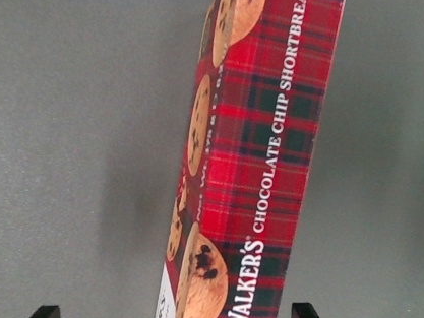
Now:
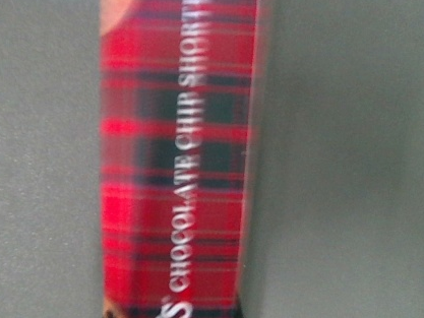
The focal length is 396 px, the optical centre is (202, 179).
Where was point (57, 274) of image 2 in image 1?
[86, 236]
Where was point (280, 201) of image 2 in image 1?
hidden
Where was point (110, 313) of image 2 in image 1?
moved
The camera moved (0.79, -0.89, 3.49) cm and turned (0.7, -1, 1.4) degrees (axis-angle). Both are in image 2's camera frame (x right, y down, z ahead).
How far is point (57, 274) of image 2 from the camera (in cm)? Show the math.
Match in image 1: (86, 236)
Lens distortion: small
Without the rotation = (86, 236) rotated by (-0.7, 1, -1.4) degrees = (95, 243)
Shift in x = 95 − 57 = 38 px
Pixels from centre = 95 − 202 = -107 px
Depth = (focal length × move right − pixels from centre × move ahead) / shift = (396 × 0.79 − (-107) × 3.49) / 38 = (312.84 − (-373.43)) / 38 = 686.27 / 38 = 18.1 cm
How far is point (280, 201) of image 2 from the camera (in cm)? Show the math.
Match in image 1: hidden, so can't triangulate
Depth by eye ≈ 19.0 cm
